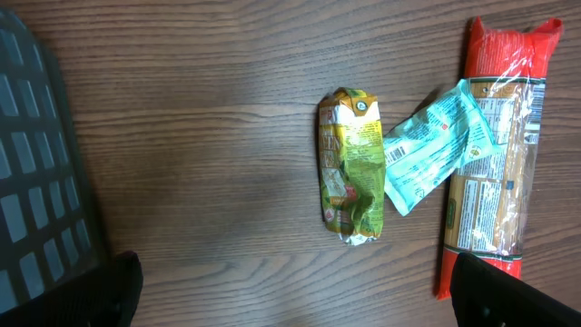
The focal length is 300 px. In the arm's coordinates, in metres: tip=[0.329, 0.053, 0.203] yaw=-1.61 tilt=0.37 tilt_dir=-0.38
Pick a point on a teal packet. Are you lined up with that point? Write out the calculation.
Teal packet: pixel (442, 139)
Spot straight below the gripper: (265, 174)
Offset right in the image: about 0.174 m
Offset up in the image: about 0.038 m
Image right, in the arm's axes = (cos(yaw), sin(yaw)) = (cos(-1.61), sin(-1.61)) = (-0.039, -0.999)
Image up, in the arm's axes = (-sin(yaw), cos(yaw)) = (0.999, -0.039)
Move = offset right * image right + offset up * image up = 0.174 * (-0.039, -0.999) + 0.038 * (0.999, -0.039) = (0.031, -0.175) m
Target = tip + move = (0.329, 0.053) + (0.031, -0.175) = (0.360, -0.122) m
Distance to move = sqrt(0.031^2 + (-0.175)^2) = 0.178 m
Lined up (within 0.02 m)? 0.178 >= 0.02, so no
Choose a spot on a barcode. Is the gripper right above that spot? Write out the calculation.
Barcode: pixel (539, 87)
Spot straight below the gripper: (265, 174)
Offset right in the image: about 0.267 m
Offset up in the image: about 0.089 m
Image right, in the arm's axes = (cos(yaw), sin(yaw)) = (cos(-1.61), sin(-1.61)) = (-0.039, -0.999)
Image up, in the arm's axes = (-sin(yaw), cos(yaw)) = (0.999, -0.039)
Move = offset right * image right + offset up * image up = 0.267 * (-0.039, -0.999) + 0.089 * (0.999, -0.039) = (0.078, -0.270) m
Target = tip + move = (0.329, 0.053) + (0.078, -0.270) = (0.407, -0.217) m
Distance to move = sqrt(0.078^2 + (-0.270)^2) = 0.281 m
Lined up (within 0.02 m)? 0.281 >= 0.02, so no
